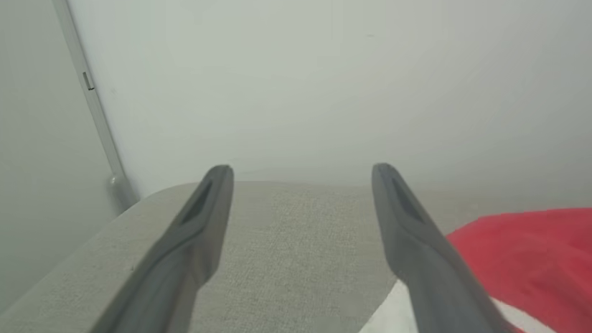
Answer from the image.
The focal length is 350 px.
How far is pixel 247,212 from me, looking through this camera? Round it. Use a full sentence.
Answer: From the viewpoint of this photo, pixel 247,212 is 16 inches away.
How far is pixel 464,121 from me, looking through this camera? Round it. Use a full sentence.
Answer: From the viewpoint of this photo, pixel 464,121 is 21 inches away.
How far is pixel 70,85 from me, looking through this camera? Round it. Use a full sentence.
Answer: From the viewpoint of this photo, pixel 70,85 is 26 inches away.
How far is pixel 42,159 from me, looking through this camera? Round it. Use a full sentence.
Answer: From the viewpoint of this photo, pixel 42,159 is 25 inches away.
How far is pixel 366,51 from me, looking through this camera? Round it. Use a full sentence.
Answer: From the viewpoint of this photo, pixel 366,51 is 21 inches away.
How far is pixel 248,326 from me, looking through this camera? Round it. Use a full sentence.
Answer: From the viewpoint of this photo, pixel 248,326 is 10 inches away.
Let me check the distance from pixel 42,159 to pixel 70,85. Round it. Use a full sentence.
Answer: The distance of pixel 42,159 from pixel 70,85 is about 6 inches.
